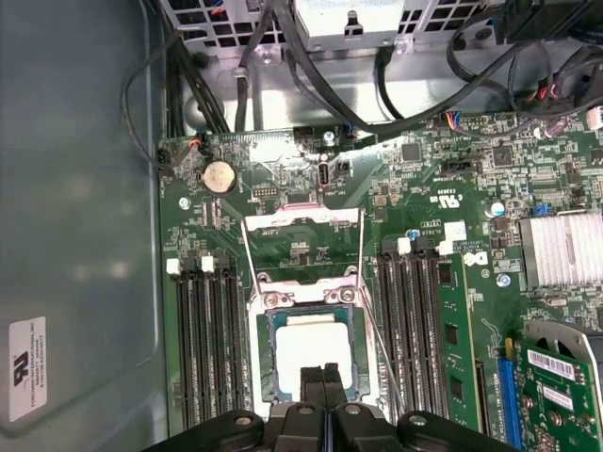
Along the viewing direction, how far away is the spot at pixel <582, 236>, in mm? Tell me briefly.
About 223 mm.
How much farther from the camera is the green circuit board at <188, 235> than the spot at pixel <83, 187>, in mm? Answer in a sentence.
The green circuit board at <188, 235> is 76 mm farther back.
Estimate the camera's range to the spot at pixel <74, 40>. In mm, please. Tell me briefly.
Around 162 mm.
